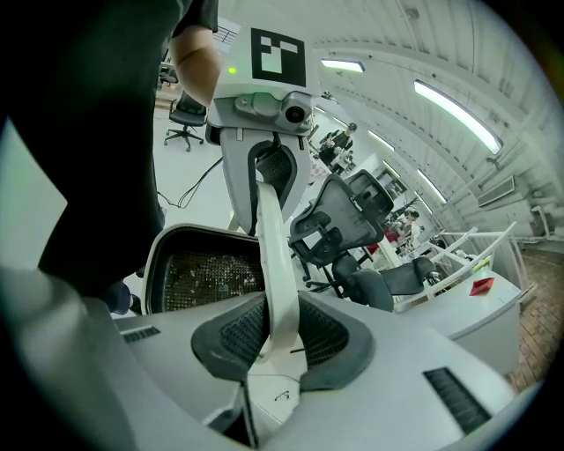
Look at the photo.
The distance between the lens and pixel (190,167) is 1.42 m.
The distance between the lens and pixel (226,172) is 0.11 m.
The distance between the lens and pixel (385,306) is 0.75 m.
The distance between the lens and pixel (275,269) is 0.10 m.
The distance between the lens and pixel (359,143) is 4.67 m.
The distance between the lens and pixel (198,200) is 1.26 m.
